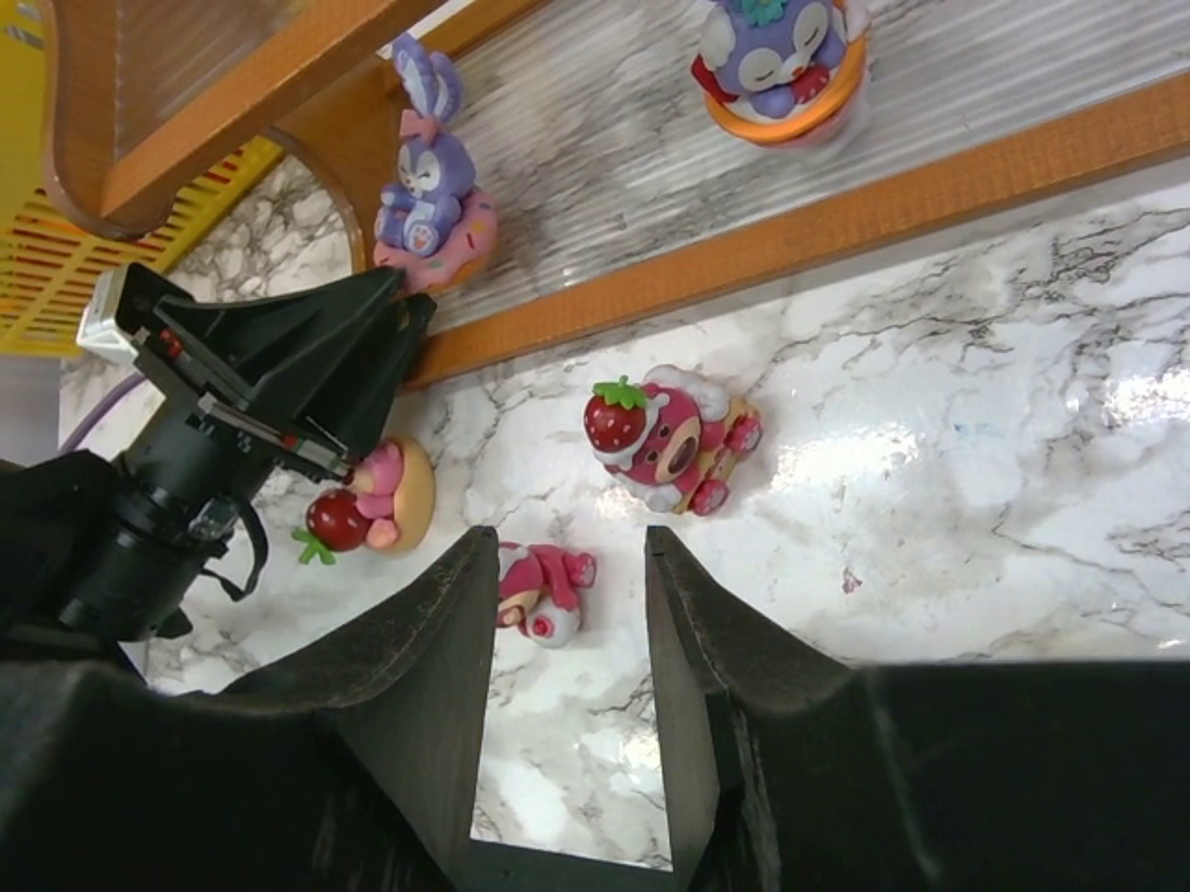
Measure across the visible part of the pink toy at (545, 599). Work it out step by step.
Real span ≈ 4.1 cm
Opposite edges: (543, 645), (548, 545)
Span in the image = √((548 − 543)² + (645 − 545)²) = 100 px
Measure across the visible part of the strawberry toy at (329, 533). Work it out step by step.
Real span ≈ 2.6 cm
Opposite edges: (314, 502), (338, 550)
Span in the image = √((338 − 314)² + (550 − 502)²) = 54 px
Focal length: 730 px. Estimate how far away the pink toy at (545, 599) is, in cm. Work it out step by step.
Depth = focal length × real span ÷ span in the image = 730 × 4.1 ÷ 100 = 29.9 cm
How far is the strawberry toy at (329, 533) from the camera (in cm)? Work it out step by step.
Depth = focal length × real span ÷ span in the image = 730 × 2.6 ÷ 54 = 35.1 cm
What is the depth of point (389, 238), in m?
0.32
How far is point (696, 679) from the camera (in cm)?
7.6
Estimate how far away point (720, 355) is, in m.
0.30
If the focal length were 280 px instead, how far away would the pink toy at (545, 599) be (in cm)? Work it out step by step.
Depth = focal length × real span ÷ span in the image = 280 × 4.1 ÷ 100 = 11.5 cm
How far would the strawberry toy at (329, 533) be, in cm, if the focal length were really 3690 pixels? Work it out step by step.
Depth = focal length × real span ÷ span in the image = 3690 × 2.6 ÷ 54 = 177.7 cm
